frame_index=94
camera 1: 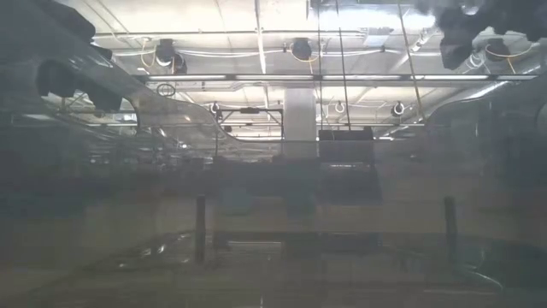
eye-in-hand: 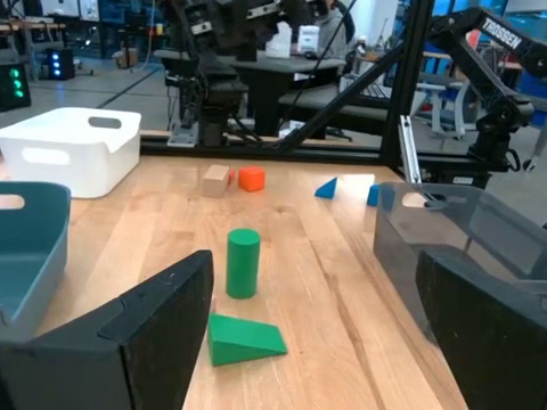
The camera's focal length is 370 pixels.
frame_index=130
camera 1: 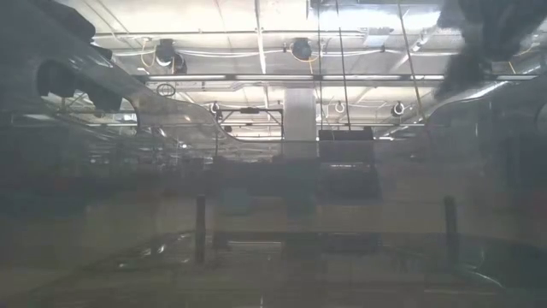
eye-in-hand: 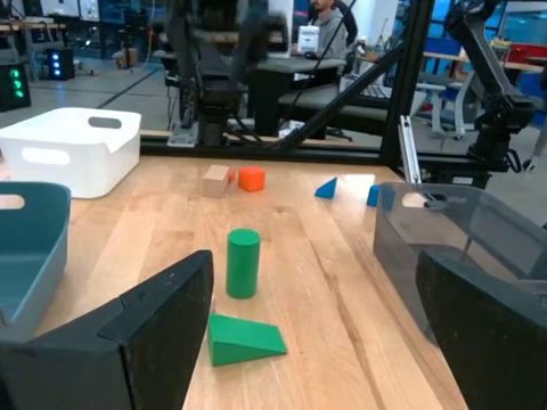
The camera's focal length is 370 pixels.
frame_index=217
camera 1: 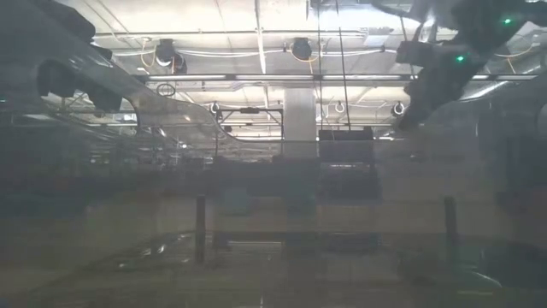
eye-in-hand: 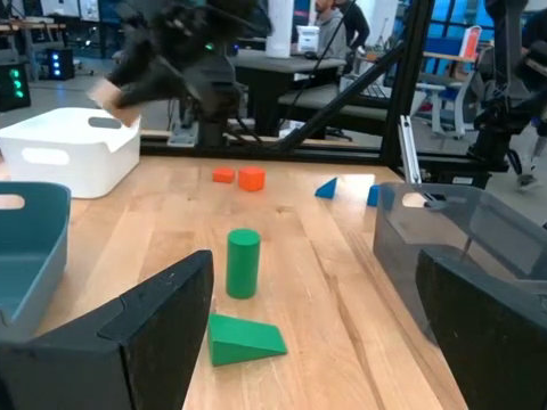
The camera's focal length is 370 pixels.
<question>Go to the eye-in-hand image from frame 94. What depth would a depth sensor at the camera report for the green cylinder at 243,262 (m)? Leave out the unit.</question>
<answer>0.327</answer>
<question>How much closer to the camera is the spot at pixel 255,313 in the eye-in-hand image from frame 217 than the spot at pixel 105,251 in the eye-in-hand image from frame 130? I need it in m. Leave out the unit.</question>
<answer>0.066</answer>
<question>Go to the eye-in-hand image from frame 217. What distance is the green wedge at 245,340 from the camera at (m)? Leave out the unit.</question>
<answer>0.278</answer>
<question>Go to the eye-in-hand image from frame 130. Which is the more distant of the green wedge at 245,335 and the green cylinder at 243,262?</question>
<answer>green cylinder</answer>
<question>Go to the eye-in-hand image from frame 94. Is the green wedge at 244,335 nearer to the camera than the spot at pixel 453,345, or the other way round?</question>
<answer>spot at pixel 453,345</answer>
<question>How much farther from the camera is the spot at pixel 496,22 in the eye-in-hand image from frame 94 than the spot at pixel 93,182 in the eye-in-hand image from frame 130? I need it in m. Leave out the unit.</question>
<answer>0.180</answer>
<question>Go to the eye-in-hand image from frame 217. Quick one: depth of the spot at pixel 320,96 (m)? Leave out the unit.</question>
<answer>1.062</answer>
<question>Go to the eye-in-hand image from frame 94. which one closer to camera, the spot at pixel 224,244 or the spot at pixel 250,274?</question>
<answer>spot at pixel 250,274</answer>
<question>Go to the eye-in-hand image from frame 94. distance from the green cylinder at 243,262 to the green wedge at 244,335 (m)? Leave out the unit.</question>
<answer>0.066</answer>
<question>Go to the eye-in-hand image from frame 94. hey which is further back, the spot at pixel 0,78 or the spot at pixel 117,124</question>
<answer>spot at pixel 0,78</answer>
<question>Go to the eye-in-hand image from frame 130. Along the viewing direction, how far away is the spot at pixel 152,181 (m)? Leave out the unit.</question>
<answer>0.576</answer>
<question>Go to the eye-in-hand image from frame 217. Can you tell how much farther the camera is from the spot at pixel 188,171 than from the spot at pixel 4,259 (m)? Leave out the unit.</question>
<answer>0.275</answer>
